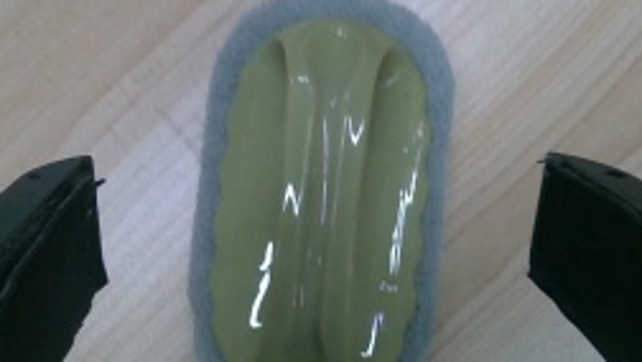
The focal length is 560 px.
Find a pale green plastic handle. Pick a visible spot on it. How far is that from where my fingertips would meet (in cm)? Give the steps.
Where the fingertips would meet: pixel (304, 190), depth ~ 11.4 cm
Pale green plastic handle: pixel (322, 172), depth ~ 15.7 cm
Ahead = object depth - fingertip depth = 15.7 - 11.4 = 4.3 cm
Right of the fingertips ~ 0.9 cm
Down from the fingertips ~ -0.2 cm
Distance = sqrt(ahead**2 + right**2 + down**2) = sqrt(4.3**2 + 0.9**2 + (-0.2)**2) = 4.4 cm
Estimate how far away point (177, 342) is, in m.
0.193
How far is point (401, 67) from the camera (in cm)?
16.7
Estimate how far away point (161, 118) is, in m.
0.202
